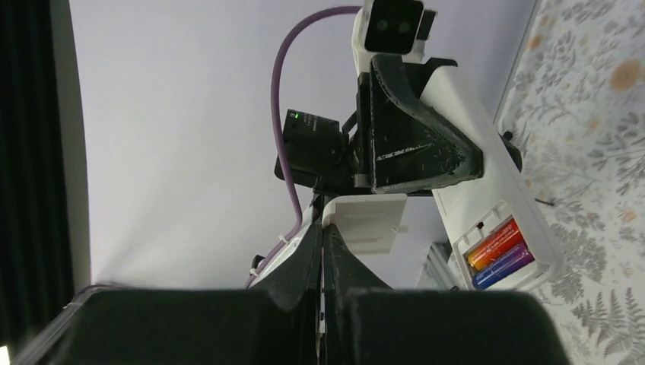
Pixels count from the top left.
From where this photo was taken, how far away is the spot at [436, 59] (centimetres)? Answer in a sentence.
=> In camera coordinates, the spot at [436, 59] has a depth of 24.5 cm.
is the spot at [496, 114] closer than 33 cm to the camera
=> No.
how far away is the spot at [625, 333] from the camera in this shot
Answer in centimetres. Answer in a sentence.
=> The spot at [625, 333] is at a depth of 37.9 cm.
Give me the direct distance from the spot at [625, 333] to the spot at [274, 219]. Answer in centimetres. Answer in a sentence.
=> Measured in 3D, the distance from the spot at [625, 333] to the spot at [274, 219] is 69.9 cm.
Judging by depth only, is the spot at [561, 202] nearer to the viewer than the spot at [128, 170]?
=> Yes.
what is distance of the spot at [364, 214] to the camera
Answer in centimetres. Answer in a sentence.
=> The spot at [364, 214] is at a depth of 13.9 cm.
Find the distance between the spot at [274, 219] and the camera. Answer in centimetres. Answer in a sentence.
=> In camera coordinates, the spot at [274, 219] has a depth of 87.8 cm.
